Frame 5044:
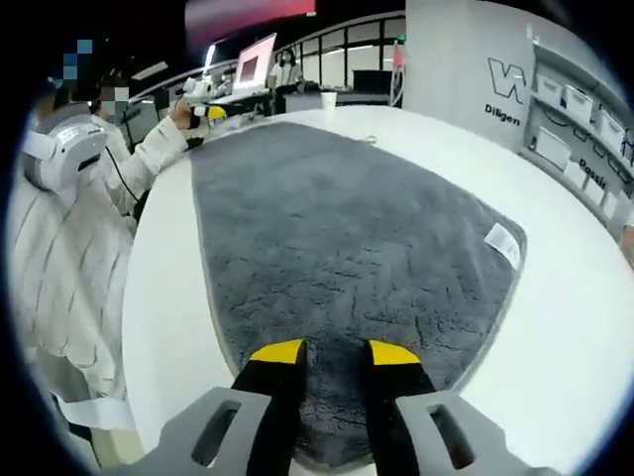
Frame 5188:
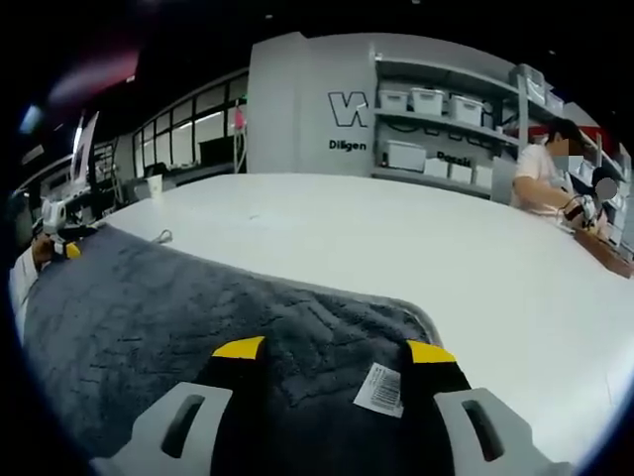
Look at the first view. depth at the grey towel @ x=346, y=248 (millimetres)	180
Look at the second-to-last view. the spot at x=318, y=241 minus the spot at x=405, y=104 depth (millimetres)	-2020
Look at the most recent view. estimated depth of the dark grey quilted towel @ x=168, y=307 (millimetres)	132
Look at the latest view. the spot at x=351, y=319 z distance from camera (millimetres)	138
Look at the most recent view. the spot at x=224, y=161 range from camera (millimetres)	2570
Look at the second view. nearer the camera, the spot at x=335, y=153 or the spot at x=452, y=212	spot at x=452, y=212
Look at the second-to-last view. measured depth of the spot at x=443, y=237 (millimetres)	187
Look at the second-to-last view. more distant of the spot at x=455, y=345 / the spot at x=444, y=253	spot at x=444, y=253
